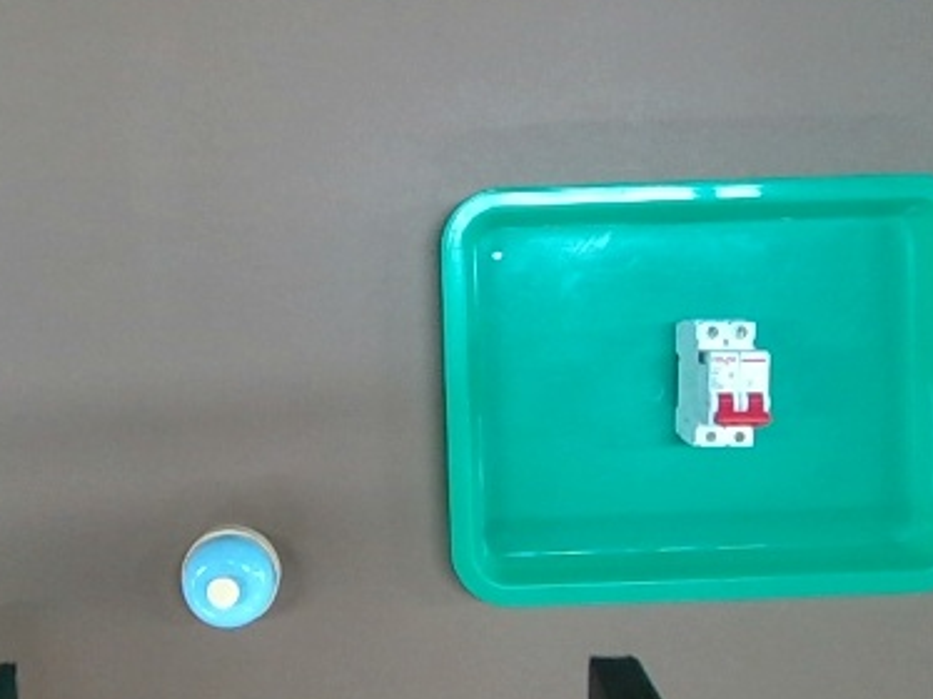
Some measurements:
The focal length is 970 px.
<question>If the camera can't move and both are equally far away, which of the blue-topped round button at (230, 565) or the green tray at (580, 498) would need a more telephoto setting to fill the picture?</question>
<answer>The blue-topped round button</answer>
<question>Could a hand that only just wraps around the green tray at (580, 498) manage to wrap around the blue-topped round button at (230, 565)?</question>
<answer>Yes</answer>
